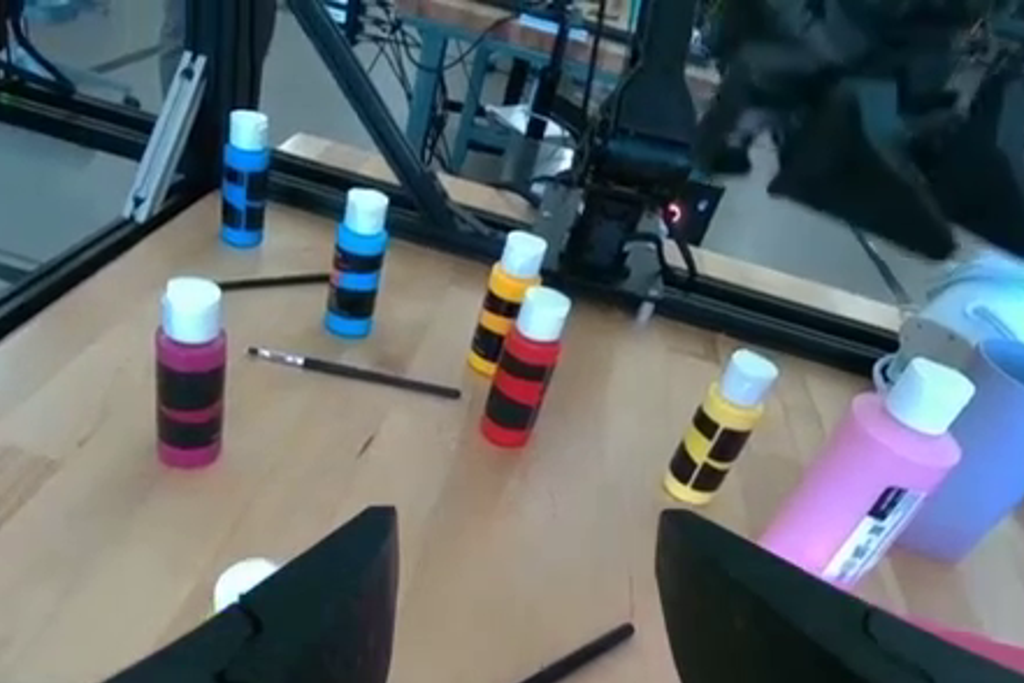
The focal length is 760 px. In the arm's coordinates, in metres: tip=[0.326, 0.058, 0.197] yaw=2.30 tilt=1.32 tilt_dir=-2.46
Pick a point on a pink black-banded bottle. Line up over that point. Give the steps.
Pink black-banded bottle: pixel (193, 335)
Where the gripper would land: below the picture
Gap right in the picture ≈ -0.117 m
Gap up in the picture ≈ 0.233 m
Picture right, in the arm's axes = (cos(yaw), sin(yaw)) = (cos(2.30), sin(2.30)) = (-0.666, 0.746)
Picture up, in the arm's axes = (-sin(yaw), cos(yaw)) = (-0.746, -0.666)
Move = gap right × picture right + gap up × picture up = -0.117 × (-0.666, 0.746) + 0.233 × (-0.746, -0.666) = (-0.096, -0.242) m
New position = tip + move = (0.326, 0.058) + (-0.096, -0.242) = (0.230, -0.184) m
Length of the move = √((-0.096)² + (-0.242)²) = 0.260 m
Lined up before moving (within 0.02 m)? 0.260 ≥ 0.02, so no
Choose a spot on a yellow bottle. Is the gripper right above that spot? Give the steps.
Yellow bottle: pixel (518, 268)
Where the gripper would land: below the picture
Gap right in the picture ≈ 0.048 m
Gap up in the picture ≈ 0.375 m
Picture right, in the arm's axes = (cos(yaw), sin(yaw)) = (cos(2.30), sin(2.30)) = (-0.666, 0.746)
Picture up, in the arm's axes = (-sin(yaw), cos(yaw)) = (-0.746, -0.666)
Move = gap right × picture right + gap up × picture up = 0.048 × (-0.666, 0.746) + 0.375 × (-0.746, -0.666) = (-0.312, -0.214) m
New position = tip + move = (0.326, 0.058) + (-0.312, -0.214) = (0.014, -0.156) m
Length of the move = √((-0.312)² + (-0.214)²) = 0.378 m
Lined up (within 0.02 m)? 0.378 ≥ 0.02, so no
